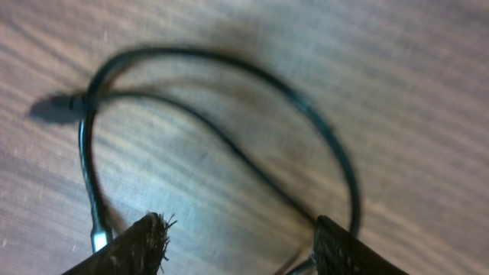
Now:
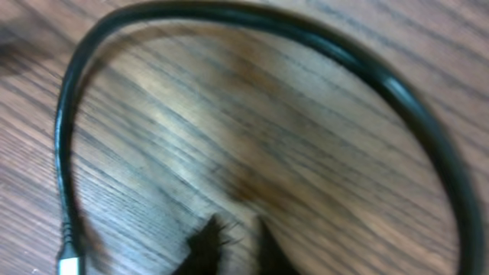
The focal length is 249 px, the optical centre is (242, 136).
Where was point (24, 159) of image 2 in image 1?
[56, 162]
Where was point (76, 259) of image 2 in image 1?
[104, 233]
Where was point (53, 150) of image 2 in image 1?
[78, 153]
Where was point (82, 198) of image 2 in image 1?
[104, 188]
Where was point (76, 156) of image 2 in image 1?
[96, 155]
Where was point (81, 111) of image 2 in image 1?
[96, 122]
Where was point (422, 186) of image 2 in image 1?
[360, 151]
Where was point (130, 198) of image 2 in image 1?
[140, 185]
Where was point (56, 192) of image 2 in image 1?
[84, 185]
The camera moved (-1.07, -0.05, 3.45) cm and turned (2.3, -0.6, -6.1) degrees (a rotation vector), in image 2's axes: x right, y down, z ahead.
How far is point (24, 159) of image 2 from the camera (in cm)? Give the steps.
Same point in image 1: (56, 162)
Lens distortion: small
Without the rotation = (56, 162) rotated by (-2.3, 0.6, 6.1) degrees = (57, 152)
Disparity in x = 57 - 24 = 33 px
Pixels from centre = 57 - 242 = -185 px
Depth = (focal length × move right - pixels from centre × move ahead) / disparity = (249 × (-1.07) - (-185) × 3.45) / 33 = (-266.43 - (-638.25)) / 33 = 371.82 / 33 = 11.3 cm
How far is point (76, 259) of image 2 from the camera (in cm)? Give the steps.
Same point in image 1: (104, 233)
Lens distortion: small
Without the rotation = (104, 233) rotated by (-2.3, 0.6, 6.1) degrees = (95, 229)
Disparity in y = 229 - 259 = -30 px
Pixels from centre = 229 - 136 = 93 px
Depth = (focal length × move down - pixels from centre × move ahead) / disparity = (249 × (-0.05) - 93 × 3.45) / (-30) = (-12.45 - 320.85) / (-30) = -333.3 / (-30) = 11.1 cm
